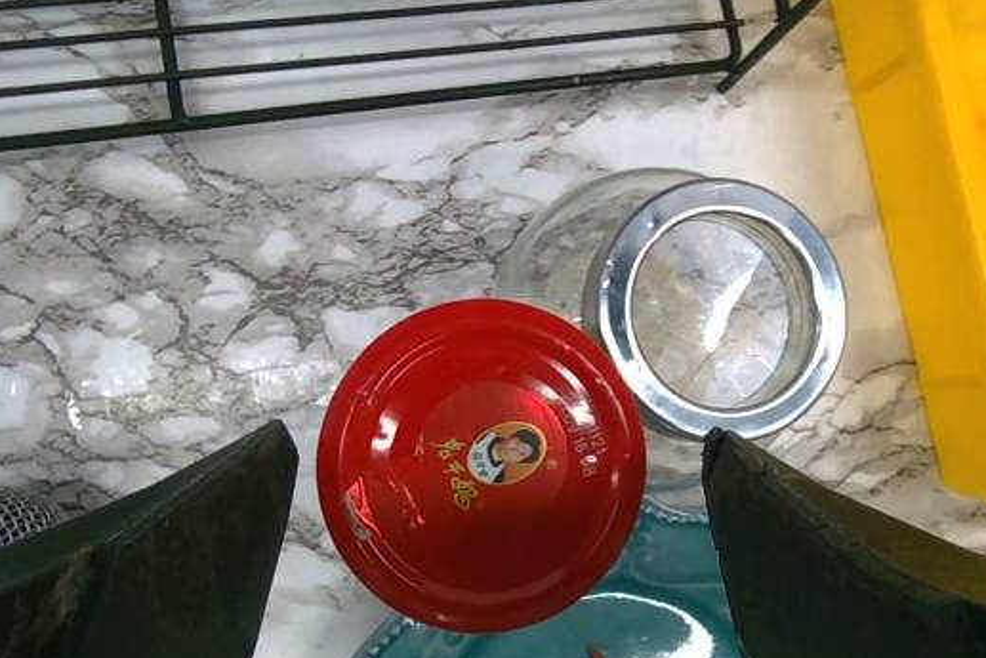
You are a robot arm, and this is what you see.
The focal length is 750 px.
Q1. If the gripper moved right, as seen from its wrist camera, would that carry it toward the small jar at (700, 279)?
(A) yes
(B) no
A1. A

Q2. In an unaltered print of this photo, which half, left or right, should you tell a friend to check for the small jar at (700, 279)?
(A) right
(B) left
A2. A

